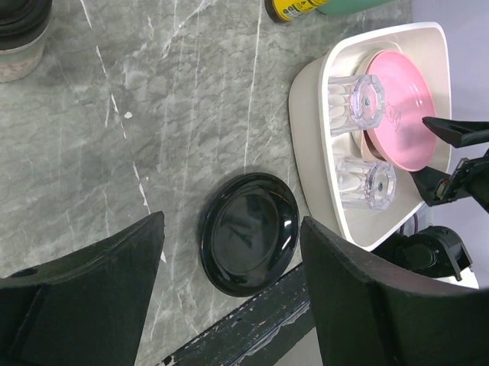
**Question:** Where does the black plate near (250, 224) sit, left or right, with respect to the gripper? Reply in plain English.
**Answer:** The black plate near (250, 224) is positioned to the gripper's right.

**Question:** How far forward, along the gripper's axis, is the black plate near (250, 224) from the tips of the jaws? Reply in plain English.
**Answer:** Along where the gripper points, the separation between its tips and the black plate near (250, 224) is 4 inches.

